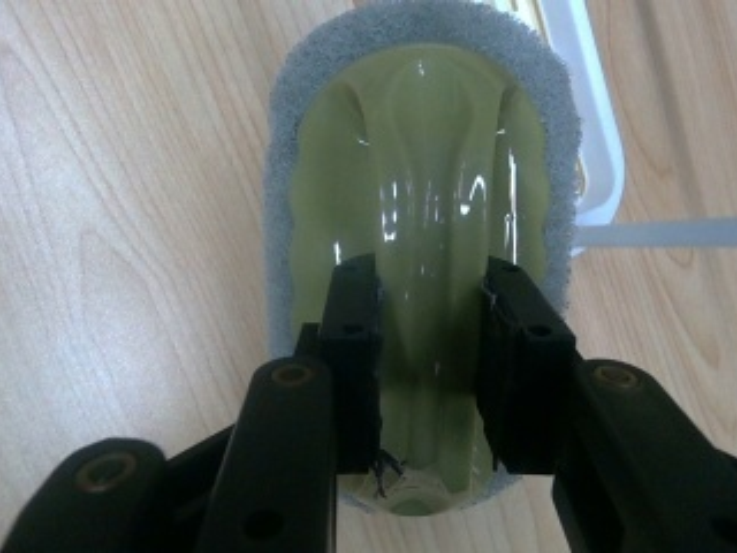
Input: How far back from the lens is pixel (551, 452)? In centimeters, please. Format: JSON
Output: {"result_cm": 8.1}
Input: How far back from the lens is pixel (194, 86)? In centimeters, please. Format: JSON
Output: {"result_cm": 16.5}
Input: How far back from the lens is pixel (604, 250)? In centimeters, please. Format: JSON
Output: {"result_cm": 20.9}
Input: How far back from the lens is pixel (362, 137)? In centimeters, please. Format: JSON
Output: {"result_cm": 9.7}
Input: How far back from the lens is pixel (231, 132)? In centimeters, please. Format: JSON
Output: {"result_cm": 16.8}
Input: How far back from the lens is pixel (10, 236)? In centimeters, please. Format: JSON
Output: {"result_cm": 15.4}
